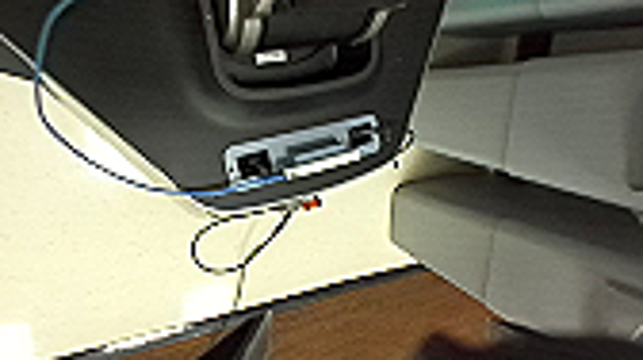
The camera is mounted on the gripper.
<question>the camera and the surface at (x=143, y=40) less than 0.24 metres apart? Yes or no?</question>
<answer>No</answer>
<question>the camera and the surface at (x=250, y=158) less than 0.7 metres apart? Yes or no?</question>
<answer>Yes</answer>
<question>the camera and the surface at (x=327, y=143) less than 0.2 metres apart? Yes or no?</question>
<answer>No</answer>
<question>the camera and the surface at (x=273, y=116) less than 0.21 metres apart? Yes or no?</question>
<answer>No</answer>
